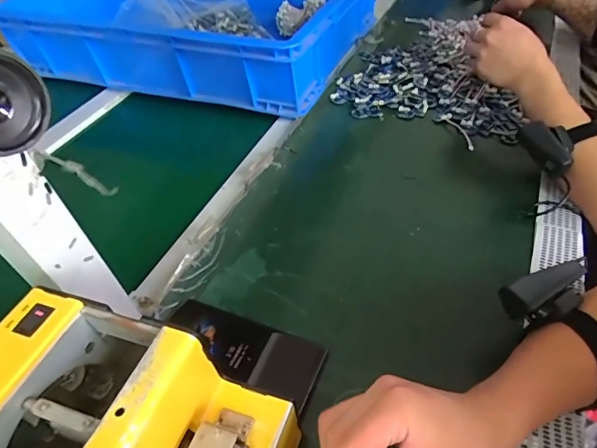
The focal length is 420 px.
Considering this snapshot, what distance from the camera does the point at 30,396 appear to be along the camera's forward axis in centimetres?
26.3

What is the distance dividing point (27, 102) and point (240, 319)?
0.252 meters

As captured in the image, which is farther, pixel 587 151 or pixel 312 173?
pixel 312 173

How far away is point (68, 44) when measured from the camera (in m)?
0.759

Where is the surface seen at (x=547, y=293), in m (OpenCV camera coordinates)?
(0.202, 0.056, 0.319)

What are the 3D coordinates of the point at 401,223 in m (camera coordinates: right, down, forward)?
(0.126, 0.000, 0.497)

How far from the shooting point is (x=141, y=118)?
2.622ft

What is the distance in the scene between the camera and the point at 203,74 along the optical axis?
68.1 centimetres

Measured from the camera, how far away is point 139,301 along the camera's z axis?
45.6cm

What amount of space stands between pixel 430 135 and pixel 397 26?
0.379m

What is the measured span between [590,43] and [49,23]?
39.18 inches

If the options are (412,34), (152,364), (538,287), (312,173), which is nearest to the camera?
(152,364)

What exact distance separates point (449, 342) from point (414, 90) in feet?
1.416

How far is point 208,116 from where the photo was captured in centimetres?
79.3

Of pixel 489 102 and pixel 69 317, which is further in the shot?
pixel 489 102

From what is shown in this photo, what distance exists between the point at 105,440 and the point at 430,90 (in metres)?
0.644

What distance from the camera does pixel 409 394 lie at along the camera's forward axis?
0.809 ft

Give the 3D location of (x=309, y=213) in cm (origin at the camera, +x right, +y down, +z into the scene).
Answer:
(1.5, -1.3, 52.9)

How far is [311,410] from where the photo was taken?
0.358 m

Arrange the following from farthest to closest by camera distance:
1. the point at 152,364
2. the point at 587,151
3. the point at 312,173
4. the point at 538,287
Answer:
the point at 312,173, the point at 587,151, the point at 538,287, the point at 152,364

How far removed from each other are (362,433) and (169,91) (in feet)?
2.194

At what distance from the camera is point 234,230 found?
20.10 inches

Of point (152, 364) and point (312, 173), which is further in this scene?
point (312, 173)
